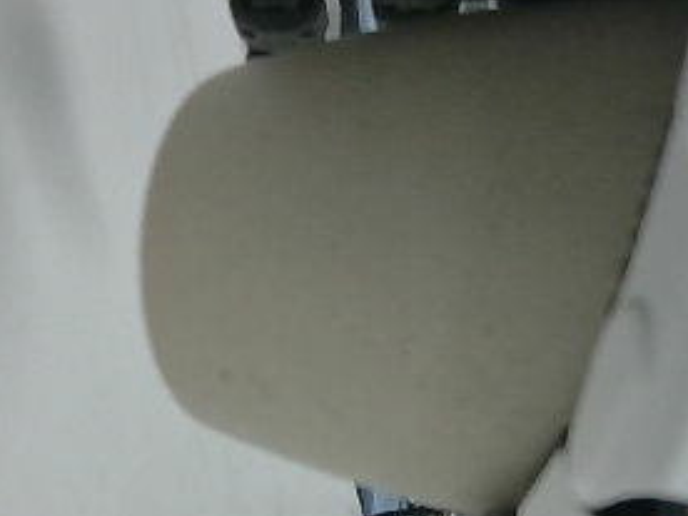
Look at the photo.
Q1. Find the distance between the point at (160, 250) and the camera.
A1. Depth: 132 millimeters.

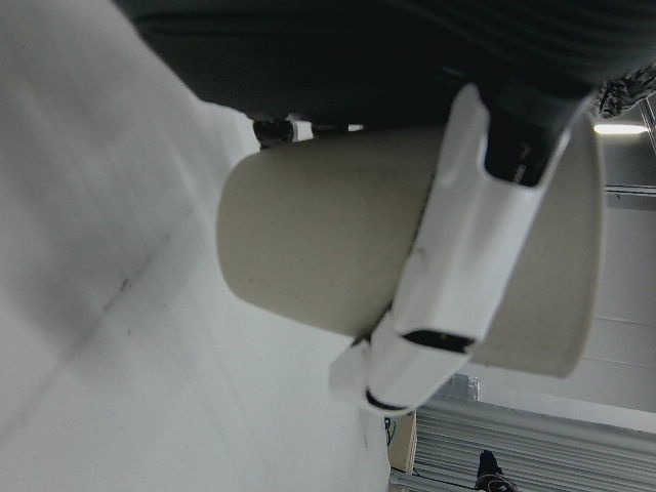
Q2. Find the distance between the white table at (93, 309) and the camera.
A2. Depth: 209 millimeters.

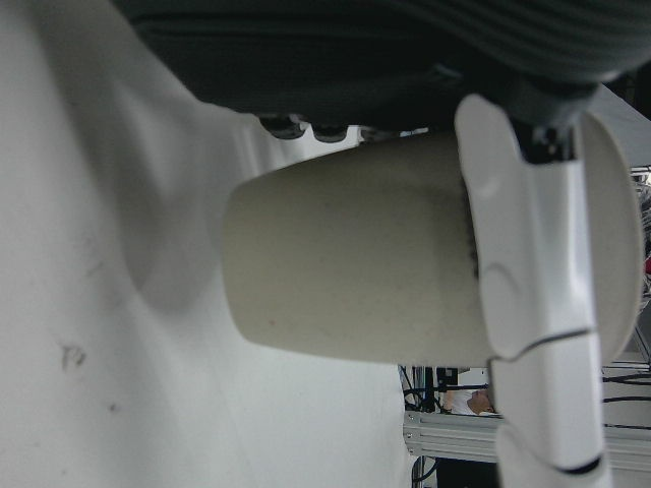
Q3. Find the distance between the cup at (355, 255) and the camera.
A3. Depth: 109 millimeters.

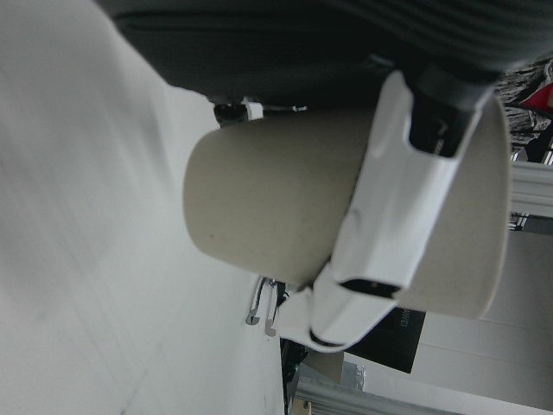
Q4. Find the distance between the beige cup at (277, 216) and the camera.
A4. Depth: 113 millimeters.

